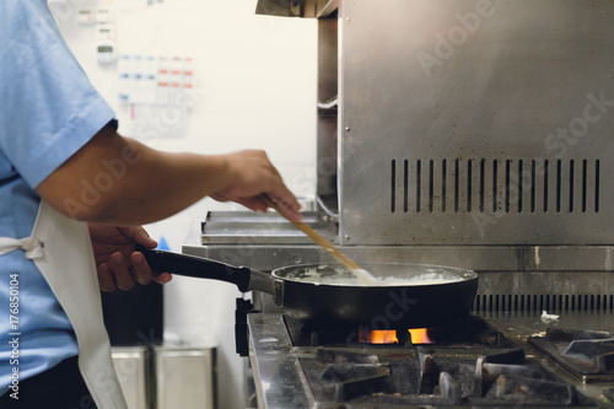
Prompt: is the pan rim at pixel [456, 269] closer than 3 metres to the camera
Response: Yes.

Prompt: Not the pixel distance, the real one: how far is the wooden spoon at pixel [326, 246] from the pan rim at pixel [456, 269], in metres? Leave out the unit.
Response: 0.19

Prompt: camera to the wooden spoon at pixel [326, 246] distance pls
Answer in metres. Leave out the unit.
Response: 1.36

